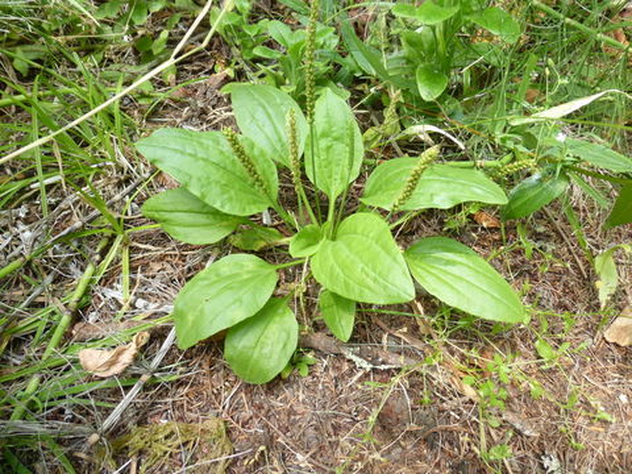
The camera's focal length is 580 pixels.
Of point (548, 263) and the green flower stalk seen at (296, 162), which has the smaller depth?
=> green flower stalk seen at (296, 162)
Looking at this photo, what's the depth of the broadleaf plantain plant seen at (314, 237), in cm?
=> 44
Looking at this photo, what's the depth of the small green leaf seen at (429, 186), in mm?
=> 416
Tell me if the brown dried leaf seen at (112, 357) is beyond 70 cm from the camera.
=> no
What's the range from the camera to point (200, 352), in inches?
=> 17
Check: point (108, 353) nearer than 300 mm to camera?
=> no
